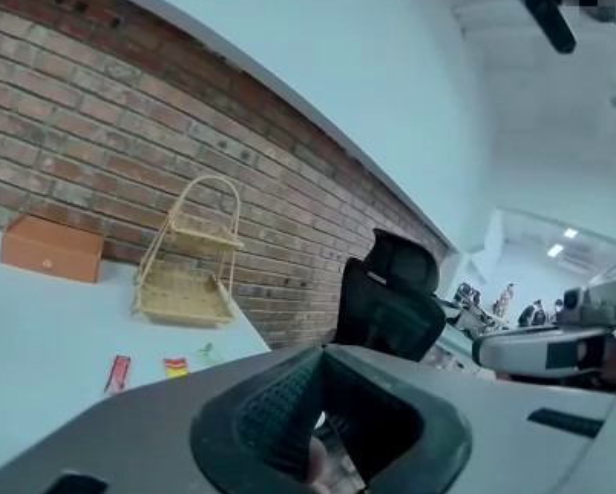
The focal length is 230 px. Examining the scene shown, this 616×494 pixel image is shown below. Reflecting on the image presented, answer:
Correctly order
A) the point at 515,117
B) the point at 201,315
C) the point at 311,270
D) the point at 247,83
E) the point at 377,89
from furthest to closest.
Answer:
1. the point at 515,117
2. the point at 311,270
3. the point at 377,89
4. the point at 247,83
5. the point at 201,315

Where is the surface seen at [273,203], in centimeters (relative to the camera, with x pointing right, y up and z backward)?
(-13.1, 16.5, -85.8)

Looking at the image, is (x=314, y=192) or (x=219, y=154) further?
(x=314, y=192)

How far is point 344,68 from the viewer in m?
0.668

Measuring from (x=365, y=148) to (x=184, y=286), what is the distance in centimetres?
81.2

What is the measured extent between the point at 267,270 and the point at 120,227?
555 millimetres

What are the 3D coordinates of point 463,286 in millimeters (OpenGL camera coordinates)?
(2327, -613, -3052)

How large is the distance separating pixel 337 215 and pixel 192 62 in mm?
845

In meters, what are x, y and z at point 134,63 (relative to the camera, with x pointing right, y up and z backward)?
(-0.470, 0.479, -0.426)

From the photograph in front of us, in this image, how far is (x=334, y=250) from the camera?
1.168 m

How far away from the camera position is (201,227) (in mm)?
603

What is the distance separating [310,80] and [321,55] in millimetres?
100

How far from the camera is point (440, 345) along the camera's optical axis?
1.260 metres

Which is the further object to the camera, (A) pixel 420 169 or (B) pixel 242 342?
(A) pixel 420 169

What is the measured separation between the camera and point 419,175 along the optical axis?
3.890ft

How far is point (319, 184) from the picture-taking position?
3.153ft

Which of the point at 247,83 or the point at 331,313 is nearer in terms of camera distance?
the point at 247,83

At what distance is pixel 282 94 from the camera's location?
654mm

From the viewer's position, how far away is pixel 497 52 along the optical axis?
119.3 cm

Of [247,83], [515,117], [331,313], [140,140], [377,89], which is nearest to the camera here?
[140,140]

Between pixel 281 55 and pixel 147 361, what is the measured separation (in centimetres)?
79.4

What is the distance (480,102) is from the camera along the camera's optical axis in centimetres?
152.0

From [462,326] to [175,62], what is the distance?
7.112 ft
